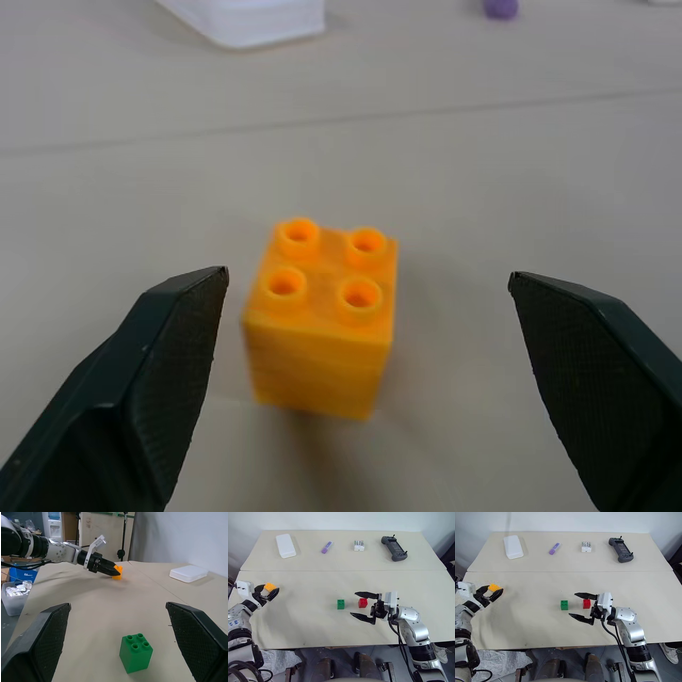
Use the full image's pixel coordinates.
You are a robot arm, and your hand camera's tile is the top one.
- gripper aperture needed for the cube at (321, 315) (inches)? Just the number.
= 1.3
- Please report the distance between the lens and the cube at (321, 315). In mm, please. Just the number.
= 95
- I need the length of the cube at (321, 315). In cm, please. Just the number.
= 4.9
